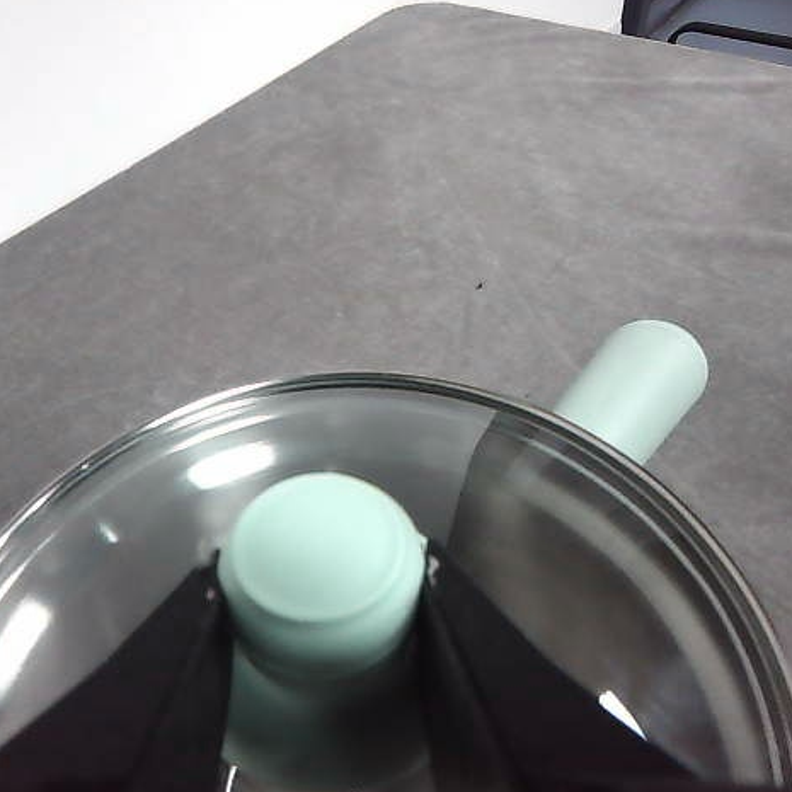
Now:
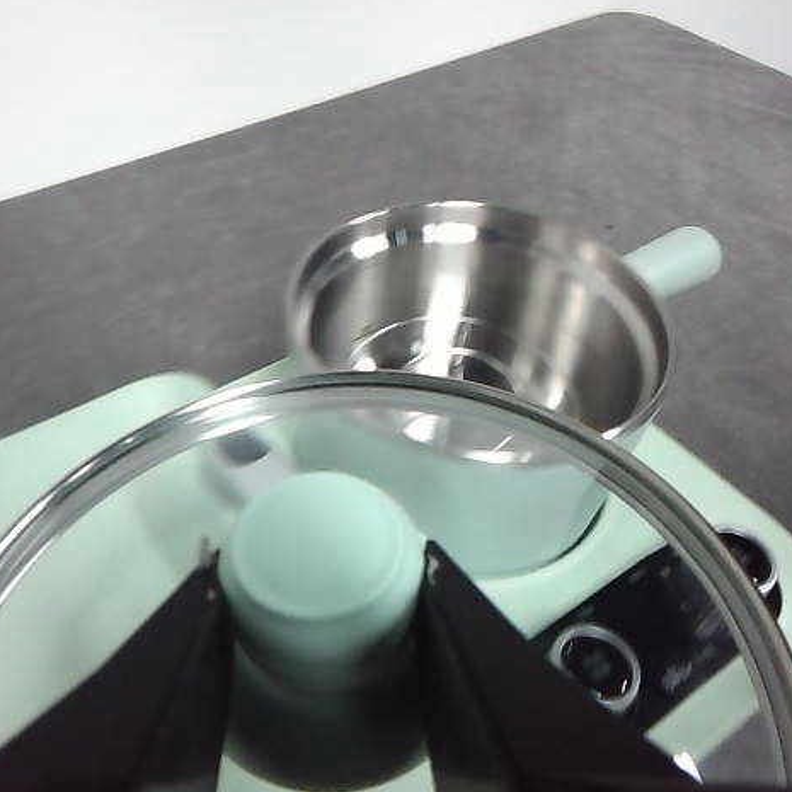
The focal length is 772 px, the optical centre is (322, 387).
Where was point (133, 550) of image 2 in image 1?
out of view
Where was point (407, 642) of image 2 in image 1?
on the gripper
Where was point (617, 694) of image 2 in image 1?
out of view
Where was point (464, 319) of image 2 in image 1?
hidden
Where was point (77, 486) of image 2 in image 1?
moved
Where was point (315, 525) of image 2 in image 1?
moved
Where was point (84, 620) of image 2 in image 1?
out of view
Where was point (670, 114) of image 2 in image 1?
[502, 114]
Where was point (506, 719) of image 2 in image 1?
on the gripper
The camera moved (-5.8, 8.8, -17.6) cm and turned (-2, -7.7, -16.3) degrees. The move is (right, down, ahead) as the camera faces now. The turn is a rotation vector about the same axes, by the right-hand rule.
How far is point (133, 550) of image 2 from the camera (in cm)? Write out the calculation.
In image 1: out of view, so can't triangulate
Depth by eye: about 29.9 cm
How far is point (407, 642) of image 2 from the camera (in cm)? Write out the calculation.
In image 1: it moves with the camera, so can't triangulate
Depth by eye: about 10.5 cm
